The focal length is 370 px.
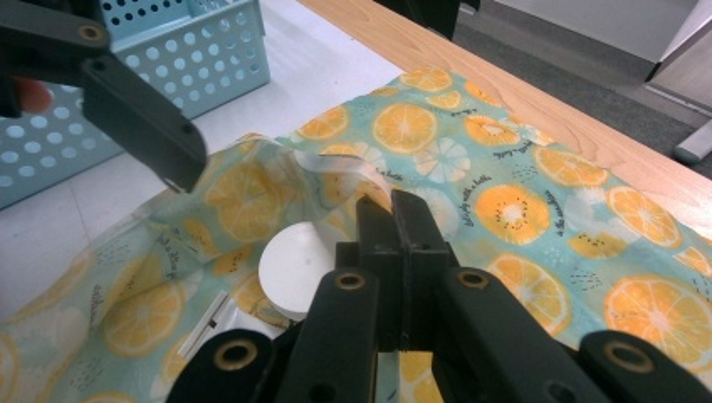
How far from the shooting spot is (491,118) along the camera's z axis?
306mm

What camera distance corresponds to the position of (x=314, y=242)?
0.507ft

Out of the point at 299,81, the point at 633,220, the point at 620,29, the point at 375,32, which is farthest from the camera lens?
the point at 620,29

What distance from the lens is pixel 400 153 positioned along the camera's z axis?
11.20 inches

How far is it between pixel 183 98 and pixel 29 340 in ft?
0.67

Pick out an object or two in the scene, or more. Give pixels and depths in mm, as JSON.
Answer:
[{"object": "basket", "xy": [192, 51], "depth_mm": 285}]

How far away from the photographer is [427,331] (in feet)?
0.27

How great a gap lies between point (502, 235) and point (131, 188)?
276 millimetres

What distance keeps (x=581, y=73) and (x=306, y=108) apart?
1.42 meters

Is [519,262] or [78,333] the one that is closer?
[78,333]

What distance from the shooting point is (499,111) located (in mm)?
312

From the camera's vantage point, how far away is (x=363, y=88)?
0.34 metres

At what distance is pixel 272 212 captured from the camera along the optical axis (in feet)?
0.67

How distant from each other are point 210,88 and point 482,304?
31.6 cm

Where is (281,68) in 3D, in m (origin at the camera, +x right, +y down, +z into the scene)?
(-0.075, -0.135, 0.369)

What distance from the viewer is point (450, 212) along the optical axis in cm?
24.9

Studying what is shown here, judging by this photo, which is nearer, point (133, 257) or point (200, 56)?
point (133, 257)

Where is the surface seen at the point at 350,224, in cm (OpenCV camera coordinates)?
(-0.2, 0.9, 13.9)
